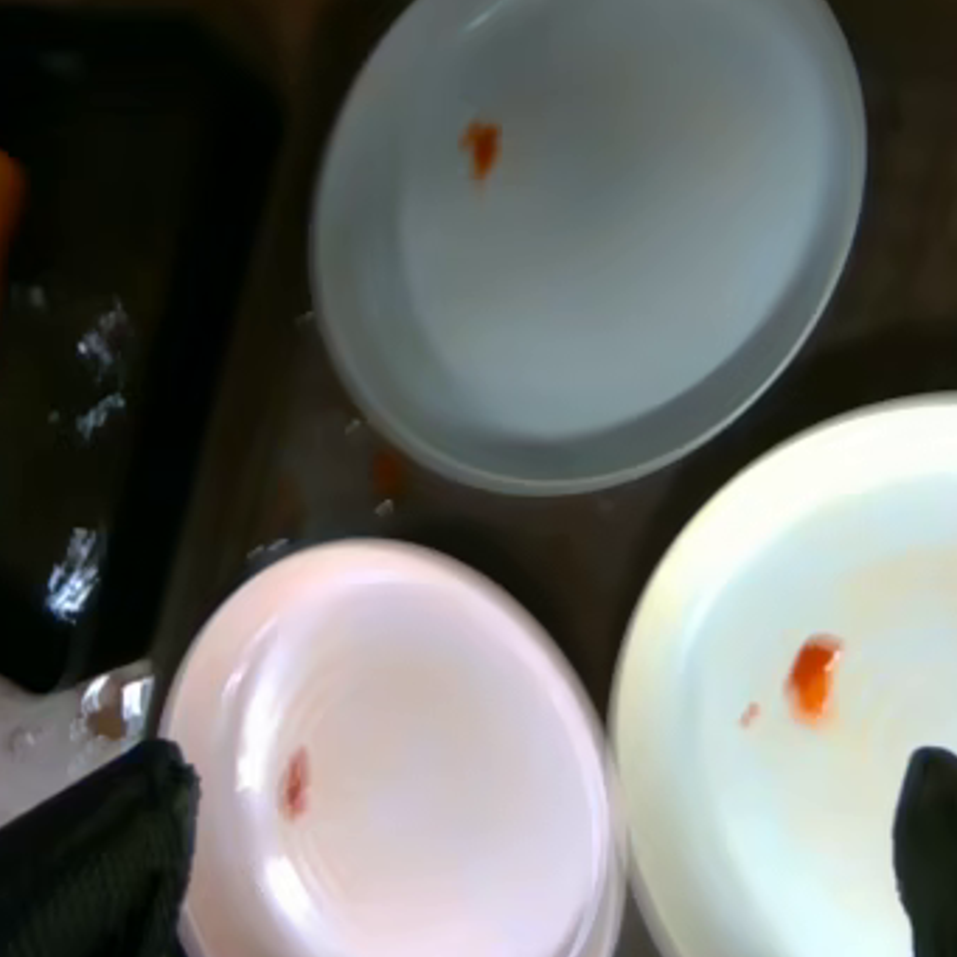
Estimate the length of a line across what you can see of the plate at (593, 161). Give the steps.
Physical span ~ 18.8 cm
Edge pixels: (315, 224), (854, 224)
Apparent span = 854 - 315 = 539 px
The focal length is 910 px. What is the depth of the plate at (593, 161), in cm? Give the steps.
Distance from the camera = focal length * physical span / apparent span = 910 * 18.8 / 539 = 31.7 cm
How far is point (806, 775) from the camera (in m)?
0.262
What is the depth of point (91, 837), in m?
0.075
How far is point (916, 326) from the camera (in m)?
0.263
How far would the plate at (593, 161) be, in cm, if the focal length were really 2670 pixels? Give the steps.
Distance from the camera = focal length * physical span / apparent span = 2670 * 18.8 / 539 = 93.1 cm
